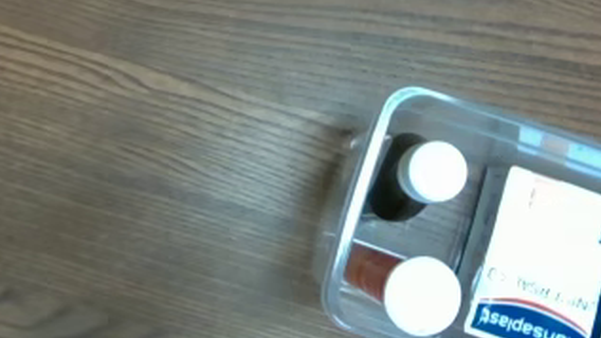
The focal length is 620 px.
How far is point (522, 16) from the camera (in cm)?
43.1
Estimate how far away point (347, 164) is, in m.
0.415
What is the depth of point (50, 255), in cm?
39.7
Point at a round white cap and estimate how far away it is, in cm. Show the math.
Pixel: (421, 297)
Opposite edges: (406, 263), (440, 331)
Span in the image = √((440 − 406)² + (331 − 263)²) = 76 px
Physical span ≈ 3.3 cm
Distance from the camera = focal length × physical span ÷ span in the image = 620 × 3.3 ÷ 76 = 26.9 cm
